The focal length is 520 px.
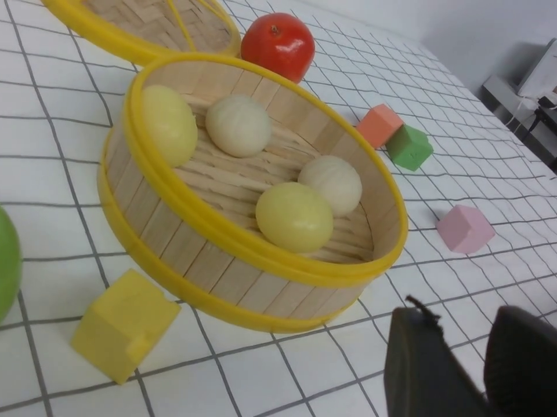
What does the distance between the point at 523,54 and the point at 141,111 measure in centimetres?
112.4

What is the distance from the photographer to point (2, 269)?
0.203 m

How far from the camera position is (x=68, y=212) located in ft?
1.030

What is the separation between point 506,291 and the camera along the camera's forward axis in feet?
1.745

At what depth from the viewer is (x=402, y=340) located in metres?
0.104

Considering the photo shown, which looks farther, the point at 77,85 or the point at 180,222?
the point at 77,85

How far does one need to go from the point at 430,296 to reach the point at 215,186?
220 mm

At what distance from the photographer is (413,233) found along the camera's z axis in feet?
1.703

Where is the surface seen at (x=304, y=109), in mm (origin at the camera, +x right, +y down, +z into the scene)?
(22, -86, 460)

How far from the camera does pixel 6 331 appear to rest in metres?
0.245

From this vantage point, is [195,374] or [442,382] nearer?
[442,382]

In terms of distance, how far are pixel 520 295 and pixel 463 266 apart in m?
0.071

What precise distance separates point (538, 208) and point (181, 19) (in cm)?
54.7

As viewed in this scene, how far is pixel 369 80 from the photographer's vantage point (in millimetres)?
741

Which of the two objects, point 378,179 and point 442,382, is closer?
point 442,382

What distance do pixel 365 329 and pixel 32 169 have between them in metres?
0.255

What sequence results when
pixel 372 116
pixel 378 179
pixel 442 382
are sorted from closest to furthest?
pixel 442 382
pixel 378 179
pixel 372 116

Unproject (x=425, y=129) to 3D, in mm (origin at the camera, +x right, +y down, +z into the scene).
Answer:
(200, -108, 731)

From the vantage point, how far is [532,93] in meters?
1.241

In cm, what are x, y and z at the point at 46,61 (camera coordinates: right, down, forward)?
(-17.8, -11.3, 39.7)

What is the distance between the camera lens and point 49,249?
28.9cm

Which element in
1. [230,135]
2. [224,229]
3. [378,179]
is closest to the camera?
[224,229]

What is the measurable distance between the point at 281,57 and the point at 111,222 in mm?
269
